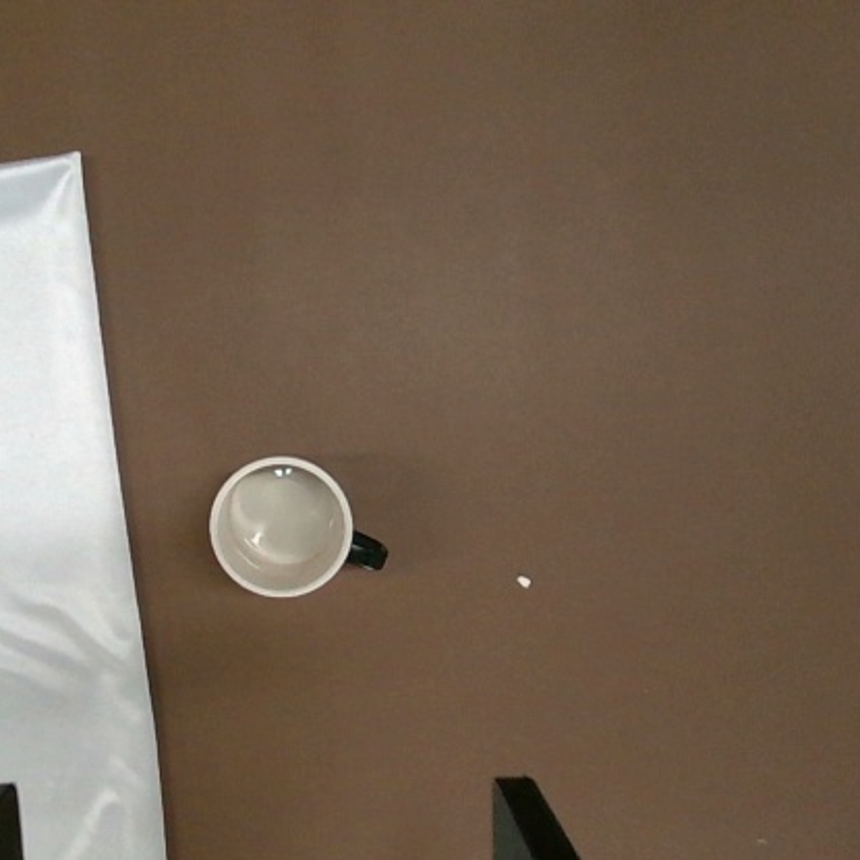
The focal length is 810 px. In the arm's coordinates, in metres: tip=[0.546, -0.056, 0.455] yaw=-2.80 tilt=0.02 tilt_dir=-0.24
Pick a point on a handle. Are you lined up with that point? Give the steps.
Handle: at (369, 554)
Spot straight below the gripper: (304, 517)
Offset right in the image ~ 0.049 m
Offset up in the image ~ -0.026 m
Image right, in the arm's axes = (cos(yaw), sin(yaw)) = (cos(-2.80), sin(-2.80)) = (-0.942, -0.335)
Image up, in the arm's axes = (-sin(yaw), cos(yaw)) = (0.335, -0.942)
Move = offset right * image right + offset up * image up = 0.049 * (-0.942, -0.335) + (-0.026) * (0.335, -0.942) = (-0.055, 0.008) m
Goal = tip + move = (0.546, -0.056) + (-0.055, 0.008) = (0.491, -0.048) m
Distance to move = sqrt((-0.055)**2 + 0.008**2) = 0.056 m
Lined up (within 0.02 m)? 0.056 >= 0.02, so no
